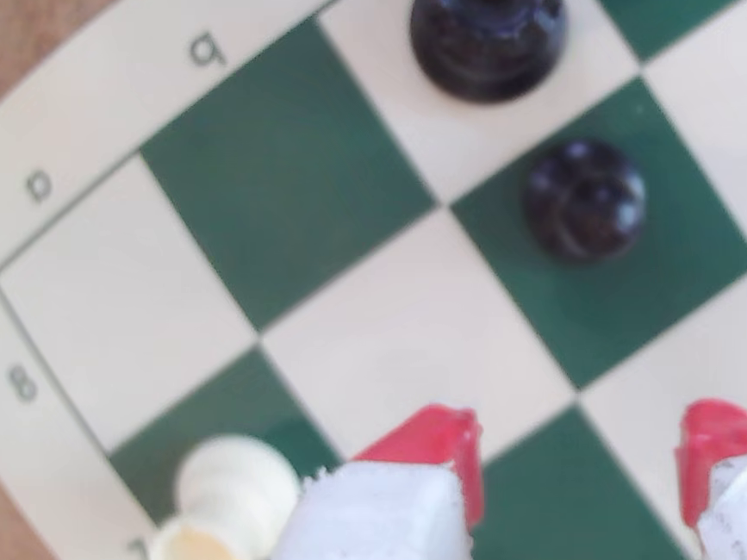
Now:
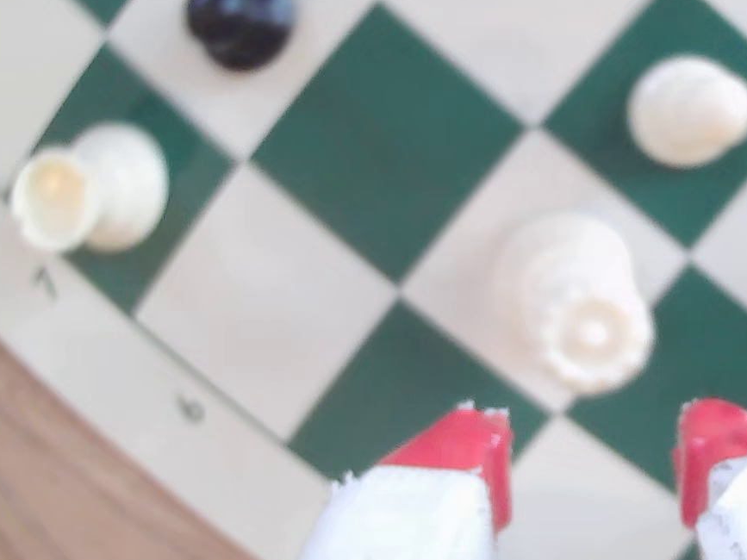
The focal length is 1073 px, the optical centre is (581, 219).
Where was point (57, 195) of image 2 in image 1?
[193, 559]
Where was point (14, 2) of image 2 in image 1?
[145, 253]
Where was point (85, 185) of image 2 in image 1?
out of view
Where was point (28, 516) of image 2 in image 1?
out of view
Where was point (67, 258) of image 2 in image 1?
hidden
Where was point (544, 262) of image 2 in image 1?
out of view
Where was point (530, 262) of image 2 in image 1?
out of view
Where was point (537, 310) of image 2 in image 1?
out of view
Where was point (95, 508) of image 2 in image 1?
out of view
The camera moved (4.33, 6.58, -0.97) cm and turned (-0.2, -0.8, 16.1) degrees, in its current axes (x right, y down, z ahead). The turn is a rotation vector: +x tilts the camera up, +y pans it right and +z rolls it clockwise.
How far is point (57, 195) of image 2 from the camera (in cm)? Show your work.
Match in image 1: (193, 559)
Lens distortion: too large to triangulate
Depth ≈ 14.8 cm
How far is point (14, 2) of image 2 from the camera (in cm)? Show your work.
Match in image 1: (145, 253)
Lens distortion: too large to triangulate
Depth ≈ 17.2 cm
